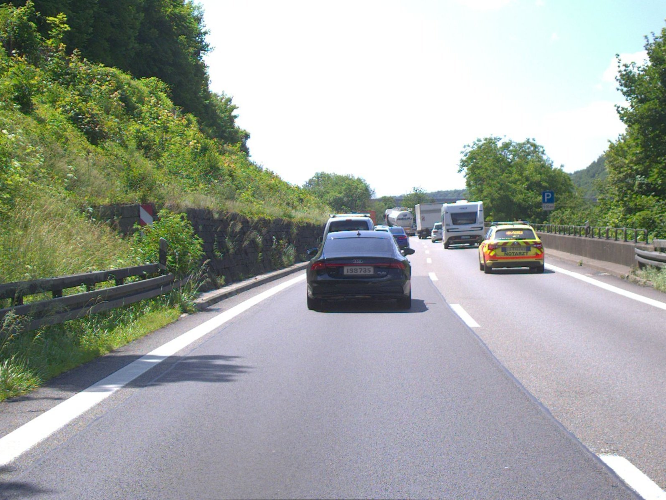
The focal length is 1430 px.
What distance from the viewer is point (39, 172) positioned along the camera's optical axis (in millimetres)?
25901

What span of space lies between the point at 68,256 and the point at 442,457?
1232 centimetres

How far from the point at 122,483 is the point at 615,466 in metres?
3.15

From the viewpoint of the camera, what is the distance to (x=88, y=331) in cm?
1737

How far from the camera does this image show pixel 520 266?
4199 centimetres

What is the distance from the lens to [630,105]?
161 ft

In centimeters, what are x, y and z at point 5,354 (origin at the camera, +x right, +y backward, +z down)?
(-309, -1343, 98)

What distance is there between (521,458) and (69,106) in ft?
97.4

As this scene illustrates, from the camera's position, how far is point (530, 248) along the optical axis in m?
41.7

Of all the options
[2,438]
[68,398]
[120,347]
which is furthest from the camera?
[120,347]

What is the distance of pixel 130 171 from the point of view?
33982 mm

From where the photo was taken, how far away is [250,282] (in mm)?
34363

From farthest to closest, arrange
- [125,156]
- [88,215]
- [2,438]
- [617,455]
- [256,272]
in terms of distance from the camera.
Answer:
[256,272]
[125,156]
[88,215]
[2,438]
[617,455]

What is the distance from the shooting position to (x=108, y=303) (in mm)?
19235

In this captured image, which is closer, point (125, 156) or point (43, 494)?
point (43, 494)

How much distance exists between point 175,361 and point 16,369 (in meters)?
3.28

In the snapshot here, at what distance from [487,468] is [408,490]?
0.94 metres

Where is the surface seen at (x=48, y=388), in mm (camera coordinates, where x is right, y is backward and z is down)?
(-2639, -13190, 1277)

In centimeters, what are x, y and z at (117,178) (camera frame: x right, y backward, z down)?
(-469, -3092, -154)

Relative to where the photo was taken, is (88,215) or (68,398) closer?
(68,398)

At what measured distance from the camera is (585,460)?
927 centimetres

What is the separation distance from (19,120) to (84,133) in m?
8.07

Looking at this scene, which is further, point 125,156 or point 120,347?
point 125,156
